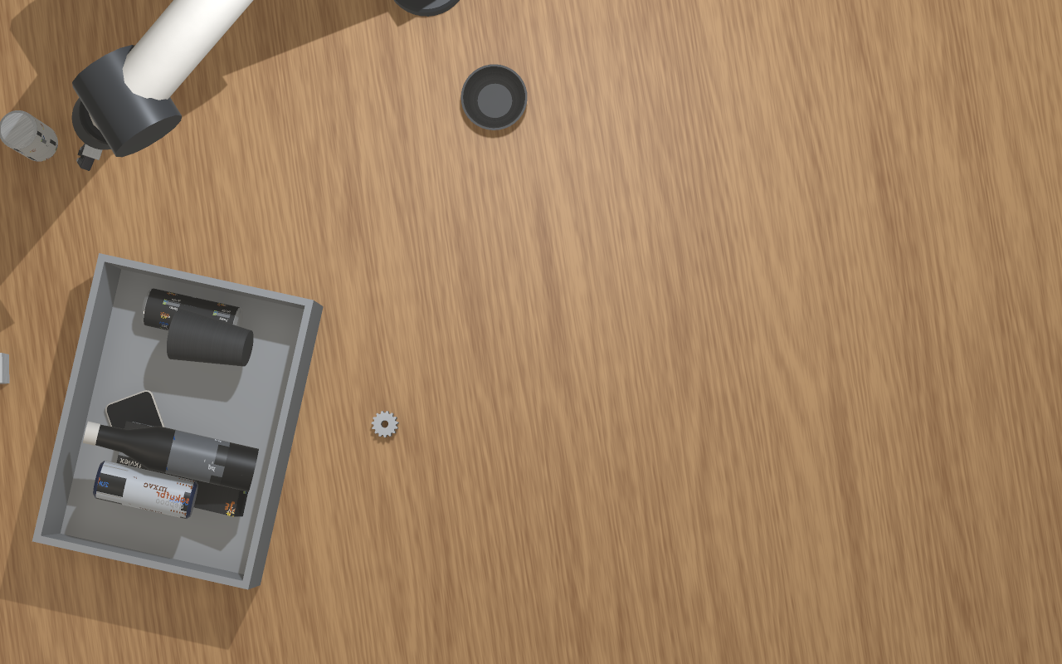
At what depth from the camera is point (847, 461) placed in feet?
10.444

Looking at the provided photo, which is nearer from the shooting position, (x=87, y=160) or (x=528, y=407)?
(x=87, y=160)

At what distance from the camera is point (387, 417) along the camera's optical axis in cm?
318.0

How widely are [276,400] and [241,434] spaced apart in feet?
0.224

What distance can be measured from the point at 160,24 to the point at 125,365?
73.4 centimetres

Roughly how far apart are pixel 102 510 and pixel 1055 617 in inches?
52.68

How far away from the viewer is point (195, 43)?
2604mm

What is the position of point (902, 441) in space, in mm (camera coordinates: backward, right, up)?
(-3184, 519, -152)

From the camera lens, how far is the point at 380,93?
322.8 centimetres

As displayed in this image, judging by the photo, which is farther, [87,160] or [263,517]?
[263,517]

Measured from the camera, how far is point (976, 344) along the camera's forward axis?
125.58 inches

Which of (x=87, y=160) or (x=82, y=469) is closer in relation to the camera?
(x=87, y=160)

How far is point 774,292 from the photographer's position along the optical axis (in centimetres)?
320.0

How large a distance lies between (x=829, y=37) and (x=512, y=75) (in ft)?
1.481

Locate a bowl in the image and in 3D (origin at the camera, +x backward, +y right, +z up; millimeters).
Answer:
[494, 97], at (-3220, -52, 331)

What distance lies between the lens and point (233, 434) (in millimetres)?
3199

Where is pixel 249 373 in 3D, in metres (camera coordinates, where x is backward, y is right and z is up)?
(-3.204, -0.396, -0.059)

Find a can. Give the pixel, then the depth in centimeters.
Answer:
(28, 135), 309.8 centimeters

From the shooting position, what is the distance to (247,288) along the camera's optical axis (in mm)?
3094
